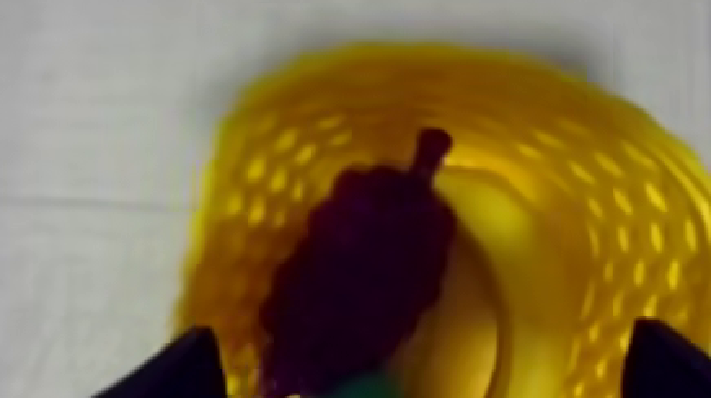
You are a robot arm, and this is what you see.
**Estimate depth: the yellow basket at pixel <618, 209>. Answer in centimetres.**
The yellow basket at pixel <618, 209> sits about 22.7 cm away.

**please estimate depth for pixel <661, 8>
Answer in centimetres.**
Looks like 28.7 cm.

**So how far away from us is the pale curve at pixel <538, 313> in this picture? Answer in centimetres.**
The depth is 25.7 cm.

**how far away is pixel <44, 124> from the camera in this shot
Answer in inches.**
Around 11.6 in.

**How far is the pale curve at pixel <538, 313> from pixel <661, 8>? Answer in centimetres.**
~17.0 cm

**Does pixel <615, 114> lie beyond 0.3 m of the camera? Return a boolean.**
false

